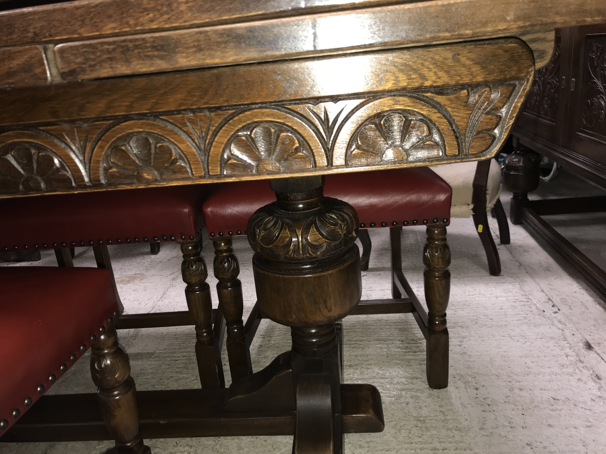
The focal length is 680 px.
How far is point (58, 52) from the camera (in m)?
0.814
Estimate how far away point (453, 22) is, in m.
0.791
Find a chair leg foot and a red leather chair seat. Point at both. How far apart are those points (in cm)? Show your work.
Chair leg foot: pixel (437, 304), depth ≈ 142.7 cm
Red leather chair seat: pixel (346, 187), depth ≈ 135.8 cm
Offset in the image plane ≈ 31.1 cm
Depth offset = 142.7 − 135.8 = 6.9 cm
Straight-line distance = √(offset in the image plane² + depth offset²) = √(31.1² + 6.9²) = 31.9 cm
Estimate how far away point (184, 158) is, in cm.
85.9
